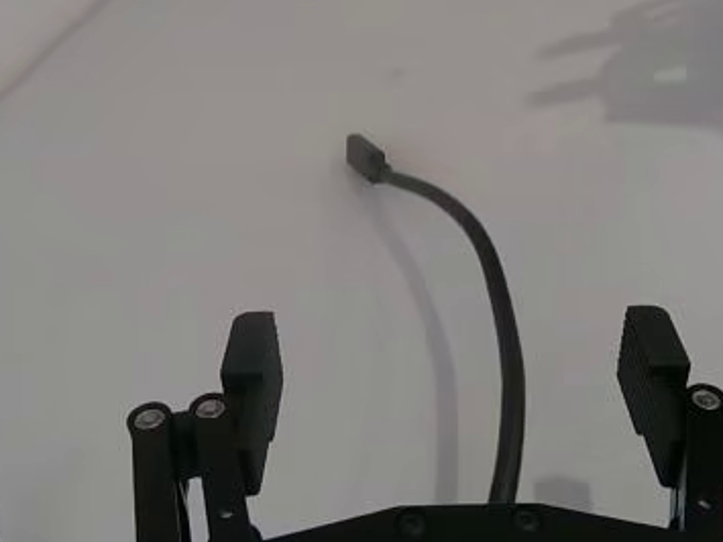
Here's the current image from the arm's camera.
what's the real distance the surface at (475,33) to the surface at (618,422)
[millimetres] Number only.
193
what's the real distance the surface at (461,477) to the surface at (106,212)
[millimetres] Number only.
214
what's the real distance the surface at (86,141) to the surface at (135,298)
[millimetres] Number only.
131
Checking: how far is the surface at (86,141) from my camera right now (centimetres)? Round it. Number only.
40
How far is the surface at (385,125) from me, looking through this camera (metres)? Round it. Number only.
0.31
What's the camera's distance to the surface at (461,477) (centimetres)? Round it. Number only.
21
